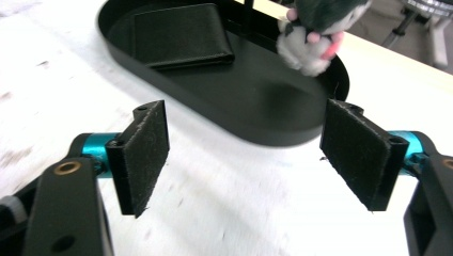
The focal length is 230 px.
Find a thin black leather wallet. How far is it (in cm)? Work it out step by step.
Position in the image: (180, 40)
Edges: (133, 41), (224, 32)
Span in pixels = √((224 − 133)² + (41 − 32)²) = 91 px
Real span ≈ 10.7 cm
Depth = focal length × real span ÷ span in pixels = 230 × 10.7 ÷ 91 = 27.0 cm
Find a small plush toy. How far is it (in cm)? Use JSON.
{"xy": [319, 18], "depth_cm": 18.7}
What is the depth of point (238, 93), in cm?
24.7
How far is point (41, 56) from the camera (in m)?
0.262
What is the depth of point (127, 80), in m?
0.248
